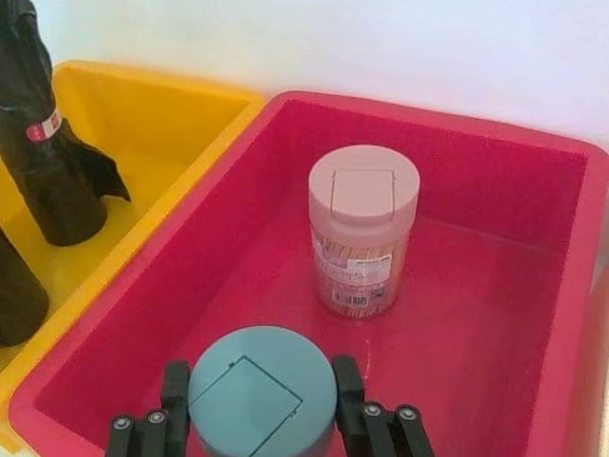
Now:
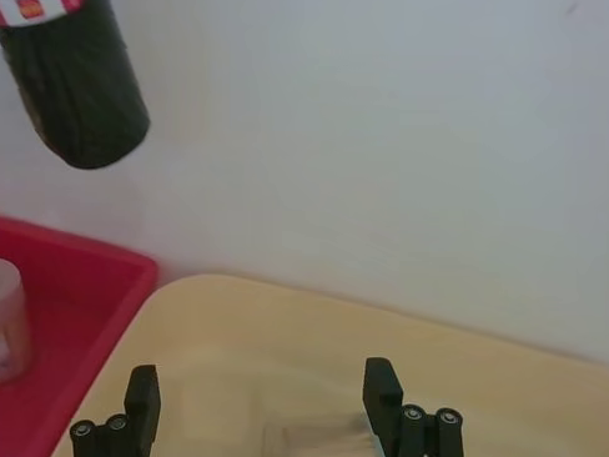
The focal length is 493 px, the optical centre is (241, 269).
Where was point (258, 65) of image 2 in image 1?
out of view
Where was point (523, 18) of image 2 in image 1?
out of view
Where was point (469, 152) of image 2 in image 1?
out of view
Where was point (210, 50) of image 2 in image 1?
out of view
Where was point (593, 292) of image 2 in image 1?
out of view
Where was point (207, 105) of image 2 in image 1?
out of view
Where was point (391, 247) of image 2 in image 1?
out of view
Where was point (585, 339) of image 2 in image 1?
out of view
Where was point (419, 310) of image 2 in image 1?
out of view
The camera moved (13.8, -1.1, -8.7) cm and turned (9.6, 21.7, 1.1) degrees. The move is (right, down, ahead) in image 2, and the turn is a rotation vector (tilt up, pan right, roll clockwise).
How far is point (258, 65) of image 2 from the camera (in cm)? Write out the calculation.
Same point in image 1: out of view, so can't triangulate
Depth by eye: about 28.2 cm
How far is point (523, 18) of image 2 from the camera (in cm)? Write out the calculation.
Same point in image 1: out of view, so can't triangulate
Depth by eye: about 23.8 cm
